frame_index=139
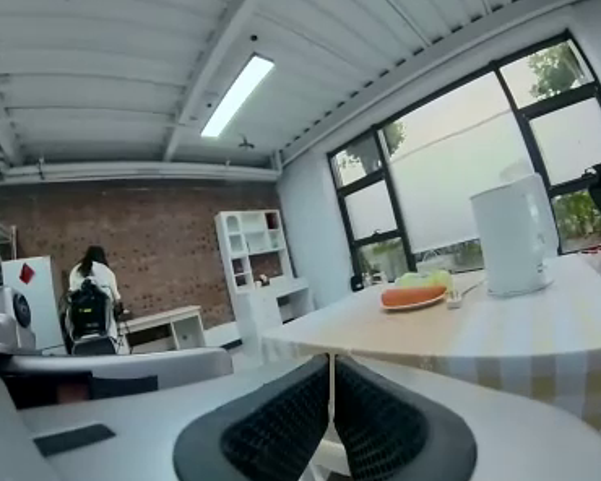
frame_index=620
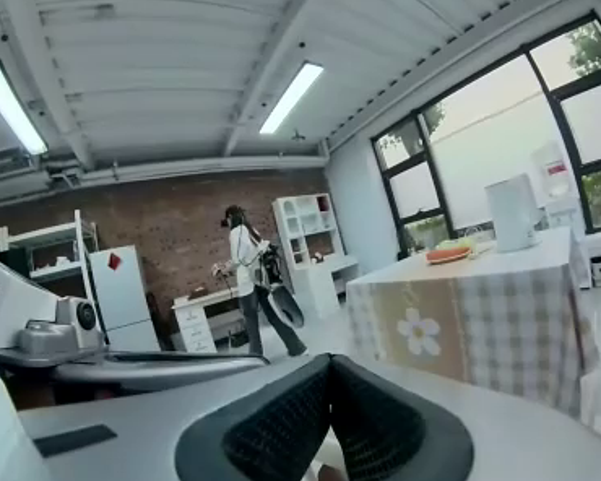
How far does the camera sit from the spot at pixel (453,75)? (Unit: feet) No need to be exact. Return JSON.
{"estimate_ft": 7}
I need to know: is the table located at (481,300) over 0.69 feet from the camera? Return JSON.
{"estimate": true}
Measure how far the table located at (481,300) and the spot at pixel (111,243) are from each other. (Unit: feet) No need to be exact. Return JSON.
{"estimate_ft": 12}
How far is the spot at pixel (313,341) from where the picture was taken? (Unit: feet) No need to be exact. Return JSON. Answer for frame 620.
{"estimate_ft": 8}
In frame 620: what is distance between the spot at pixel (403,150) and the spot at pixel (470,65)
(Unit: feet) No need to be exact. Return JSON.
{"estimate_ft": 5}
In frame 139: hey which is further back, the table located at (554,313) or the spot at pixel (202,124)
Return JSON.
{"estimate": "spot at pixel (202,124)"}
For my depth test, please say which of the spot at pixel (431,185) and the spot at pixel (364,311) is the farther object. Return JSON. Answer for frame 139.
{"estimate": "spot at pixel (431,185)"}
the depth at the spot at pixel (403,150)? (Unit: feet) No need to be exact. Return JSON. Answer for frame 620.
{"estimate_ft": 11}
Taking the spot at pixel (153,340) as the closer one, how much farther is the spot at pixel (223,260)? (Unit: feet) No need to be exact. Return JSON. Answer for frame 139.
{"estimate_ft": 3}
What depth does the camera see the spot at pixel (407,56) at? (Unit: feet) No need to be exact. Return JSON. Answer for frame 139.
{"estimate_ft": 7}
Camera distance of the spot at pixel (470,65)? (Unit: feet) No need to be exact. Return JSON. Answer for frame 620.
{"estimate_ft": 7}
